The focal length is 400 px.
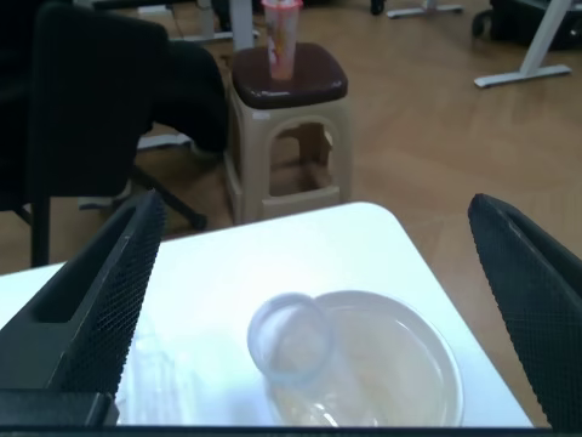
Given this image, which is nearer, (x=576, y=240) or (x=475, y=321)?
(x=475, y=321)

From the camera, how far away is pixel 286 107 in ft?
3.200

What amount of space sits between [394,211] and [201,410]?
1.191 metres

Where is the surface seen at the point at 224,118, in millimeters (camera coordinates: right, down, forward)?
(-201, -303, 1195)

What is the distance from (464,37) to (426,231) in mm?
1627

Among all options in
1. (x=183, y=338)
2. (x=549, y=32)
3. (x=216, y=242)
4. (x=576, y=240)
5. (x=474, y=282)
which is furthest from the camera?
(x=549, y=32)

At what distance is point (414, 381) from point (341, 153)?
3.221 feet

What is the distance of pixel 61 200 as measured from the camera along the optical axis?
1.354 metres

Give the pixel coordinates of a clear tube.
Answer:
(291,344)

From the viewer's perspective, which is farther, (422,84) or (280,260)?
(422,84)

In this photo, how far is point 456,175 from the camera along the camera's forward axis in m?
1.478

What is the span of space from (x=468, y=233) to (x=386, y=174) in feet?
1.200

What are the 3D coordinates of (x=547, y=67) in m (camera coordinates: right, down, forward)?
(1.303, -0.767, 1.999)

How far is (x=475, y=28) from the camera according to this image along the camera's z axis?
2.354 m

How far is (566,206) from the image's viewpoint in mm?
1377

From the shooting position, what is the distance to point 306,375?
0.499ft

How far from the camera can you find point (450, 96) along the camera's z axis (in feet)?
6.118

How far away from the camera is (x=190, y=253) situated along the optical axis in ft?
1.009
